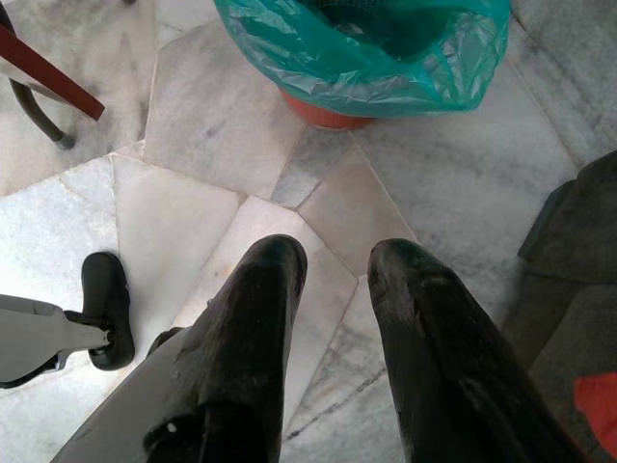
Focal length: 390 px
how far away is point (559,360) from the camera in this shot Looks like 36 cm.
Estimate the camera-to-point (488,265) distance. It's roughly 63 cm from the lens.
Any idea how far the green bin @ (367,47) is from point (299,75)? They're about 7 cm apart.
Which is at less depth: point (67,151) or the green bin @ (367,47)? The green bin @ (367,47) is closer to the camera.
